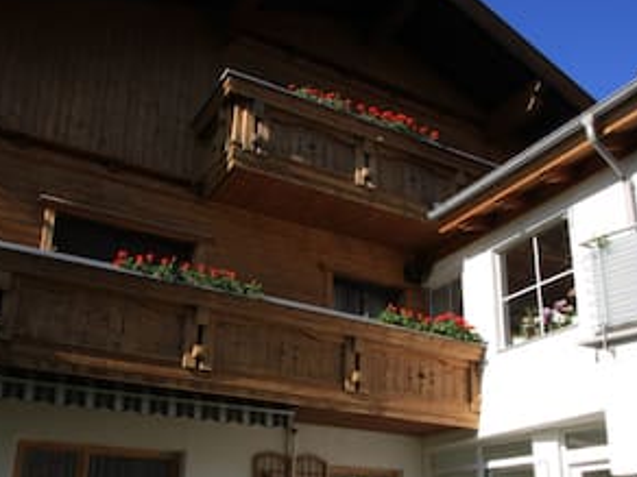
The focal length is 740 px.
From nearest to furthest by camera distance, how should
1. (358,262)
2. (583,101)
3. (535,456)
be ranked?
(535,456) → (358,262) → (583,101)

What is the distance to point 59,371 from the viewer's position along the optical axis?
810 cm

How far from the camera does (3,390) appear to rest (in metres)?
7.98

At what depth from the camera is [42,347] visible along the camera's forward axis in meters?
8.03

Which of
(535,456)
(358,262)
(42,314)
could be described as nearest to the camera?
(42,314)

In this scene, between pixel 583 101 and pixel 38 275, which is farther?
pixel 583 101

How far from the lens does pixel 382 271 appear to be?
13.1m

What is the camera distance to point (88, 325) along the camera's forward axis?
8384mm

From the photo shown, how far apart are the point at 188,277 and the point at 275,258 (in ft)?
9.39

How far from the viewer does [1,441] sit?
8.67 meters

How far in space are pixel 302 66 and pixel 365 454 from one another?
7.18m

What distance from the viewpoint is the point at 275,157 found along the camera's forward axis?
1119 centimetres

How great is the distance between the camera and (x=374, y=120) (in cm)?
1256

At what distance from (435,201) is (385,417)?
4129mm

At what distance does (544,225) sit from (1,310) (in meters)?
7.66

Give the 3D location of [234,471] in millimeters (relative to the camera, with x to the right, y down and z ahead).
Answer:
(-1172, 3265, 10040)

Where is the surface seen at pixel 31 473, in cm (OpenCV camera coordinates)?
(-353, 291, 885)

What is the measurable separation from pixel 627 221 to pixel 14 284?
297 inches

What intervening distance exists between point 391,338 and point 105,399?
415cm

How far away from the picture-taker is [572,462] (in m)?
9.70

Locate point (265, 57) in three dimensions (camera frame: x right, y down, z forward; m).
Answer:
(-0.96, -3.17, 13.76)

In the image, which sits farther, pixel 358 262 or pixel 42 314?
pixel 358 262

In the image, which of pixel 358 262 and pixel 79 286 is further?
pixel 358 262
